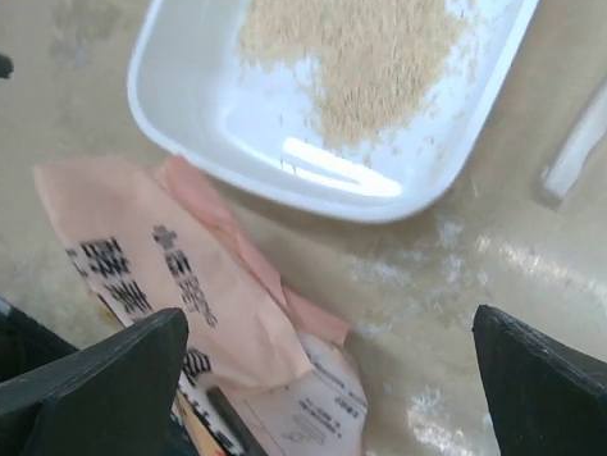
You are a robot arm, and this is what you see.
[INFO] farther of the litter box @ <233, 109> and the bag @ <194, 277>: litter box
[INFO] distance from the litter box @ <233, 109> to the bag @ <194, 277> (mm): 208
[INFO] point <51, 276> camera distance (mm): 501
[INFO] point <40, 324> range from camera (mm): 497
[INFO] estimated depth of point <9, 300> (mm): 514
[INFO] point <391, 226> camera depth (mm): 398
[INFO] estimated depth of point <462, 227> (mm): 379
